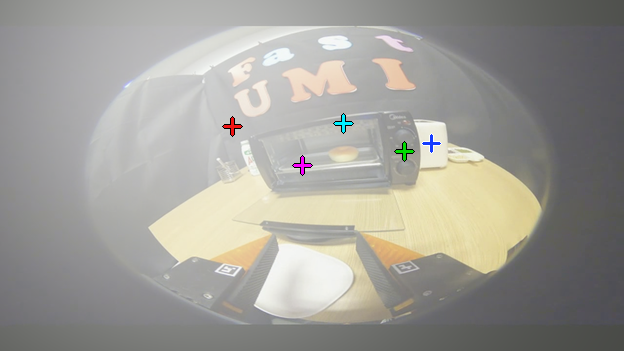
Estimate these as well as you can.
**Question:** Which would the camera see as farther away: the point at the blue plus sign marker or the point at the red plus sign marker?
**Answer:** The point at the red plus sign marker.

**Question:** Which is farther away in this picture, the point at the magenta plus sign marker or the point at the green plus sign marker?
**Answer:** The point at the magenta plus sign marker.

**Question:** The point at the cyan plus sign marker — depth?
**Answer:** ~278mm.

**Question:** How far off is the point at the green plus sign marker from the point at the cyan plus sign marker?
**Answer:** ~128mm.

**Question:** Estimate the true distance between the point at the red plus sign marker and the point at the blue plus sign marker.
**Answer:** ~1165mm.

